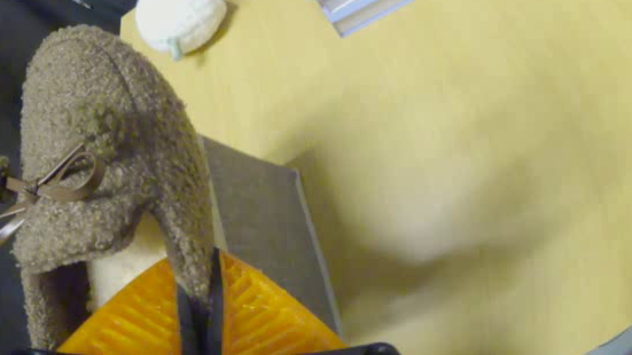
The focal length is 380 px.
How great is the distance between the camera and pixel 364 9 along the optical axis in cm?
39.6

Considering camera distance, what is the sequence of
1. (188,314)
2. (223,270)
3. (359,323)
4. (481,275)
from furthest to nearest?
1. (359,323)
2. (481,275)
3. (223,270)
4. (188,314)

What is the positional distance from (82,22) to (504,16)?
2.743 feet

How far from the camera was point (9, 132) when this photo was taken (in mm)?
474

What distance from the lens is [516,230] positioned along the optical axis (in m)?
0.32

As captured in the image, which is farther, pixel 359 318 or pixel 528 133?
pixel 359 318

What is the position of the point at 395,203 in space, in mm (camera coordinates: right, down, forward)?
(81, 31, 377)

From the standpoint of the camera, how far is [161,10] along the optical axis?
436mm

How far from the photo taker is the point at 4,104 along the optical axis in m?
0.47

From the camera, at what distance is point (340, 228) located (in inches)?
15.55

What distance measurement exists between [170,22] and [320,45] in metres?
0.21

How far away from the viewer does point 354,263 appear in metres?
0.38

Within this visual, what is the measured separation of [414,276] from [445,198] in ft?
0.29

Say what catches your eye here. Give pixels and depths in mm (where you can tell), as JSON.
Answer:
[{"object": "fuzzy brown shoe", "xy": [103, 150]}, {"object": "wooden table", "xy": [529, 80], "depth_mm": 333}, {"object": "storage box", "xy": [268, 222], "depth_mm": 298}, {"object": "white fluffy ball", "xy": [179, 5], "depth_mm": 437}]

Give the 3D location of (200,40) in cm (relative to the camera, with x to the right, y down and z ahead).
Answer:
(-16.1, -22.7, 49.0)

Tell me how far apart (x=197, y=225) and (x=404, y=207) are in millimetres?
278

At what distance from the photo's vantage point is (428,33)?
38.9 centimetres

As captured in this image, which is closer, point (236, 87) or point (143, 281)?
point (143, 281)
